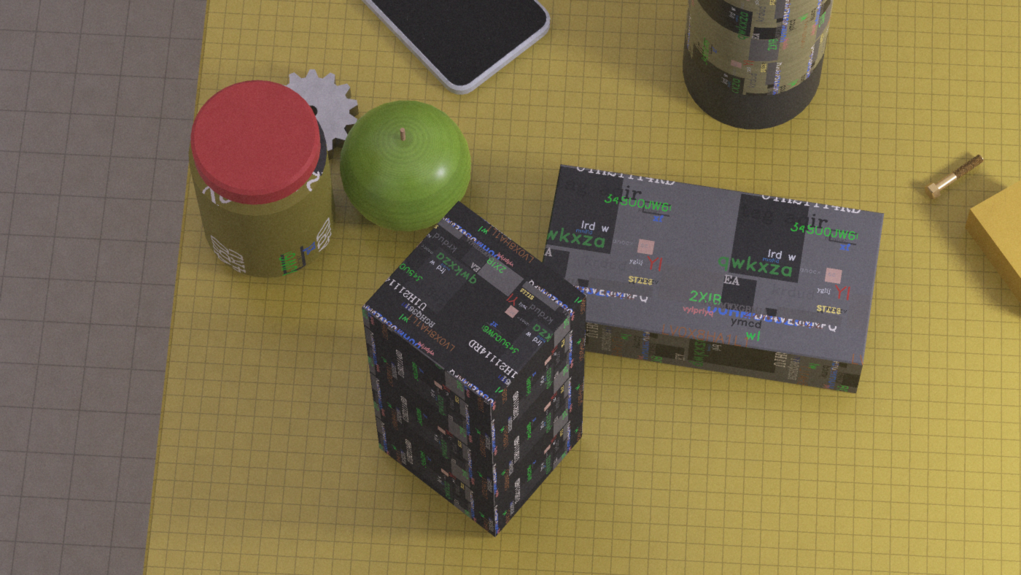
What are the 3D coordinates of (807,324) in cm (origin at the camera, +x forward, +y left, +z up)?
(169.0, -15.3, -1.9)

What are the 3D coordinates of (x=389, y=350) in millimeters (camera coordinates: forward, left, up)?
(1562, 58, -30)

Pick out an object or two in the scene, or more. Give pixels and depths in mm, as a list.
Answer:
- bolt (952, 177): 1761 mm

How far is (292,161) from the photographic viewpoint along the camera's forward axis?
5.444ft

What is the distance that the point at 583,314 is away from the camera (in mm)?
1558

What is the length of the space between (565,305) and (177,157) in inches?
40.51

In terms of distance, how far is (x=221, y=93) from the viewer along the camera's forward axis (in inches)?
65.96

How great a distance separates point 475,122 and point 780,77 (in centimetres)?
17.2

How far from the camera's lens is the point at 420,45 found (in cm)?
179.4

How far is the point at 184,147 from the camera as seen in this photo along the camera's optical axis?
2.524 metres

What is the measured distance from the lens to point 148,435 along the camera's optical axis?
2428 millimetres

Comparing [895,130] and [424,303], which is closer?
[424,303]

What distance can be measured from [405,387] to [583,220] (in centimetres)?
17.5

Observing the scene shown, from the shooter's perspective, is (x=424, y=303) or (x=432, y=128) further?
(x=432, y=128)

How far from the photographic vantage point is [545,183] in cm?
176.8

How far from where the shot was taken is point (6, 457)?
2.422m

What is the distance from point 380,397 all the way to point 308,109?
15.6 cm

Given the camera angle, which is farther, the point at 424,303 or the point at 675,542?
the point at 675,542
